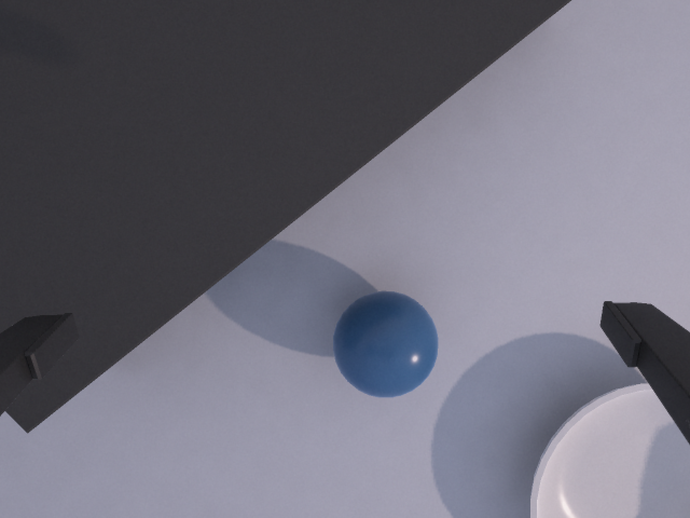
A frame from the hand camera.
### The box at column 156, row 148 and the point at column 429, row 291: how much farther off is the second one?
~78 mm

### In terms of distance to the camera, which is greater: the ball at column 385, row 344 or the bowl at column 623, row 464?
The bowl

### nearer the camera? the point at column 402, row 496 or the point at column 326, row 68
The point at column 326, row 68

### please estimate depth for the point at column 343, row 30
~171 mm

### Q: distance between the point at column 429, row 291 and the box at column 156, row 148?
~130 mm

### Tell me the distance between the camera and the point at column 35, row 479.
~252 mm

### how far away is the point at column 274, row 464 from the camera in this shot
~257 mm

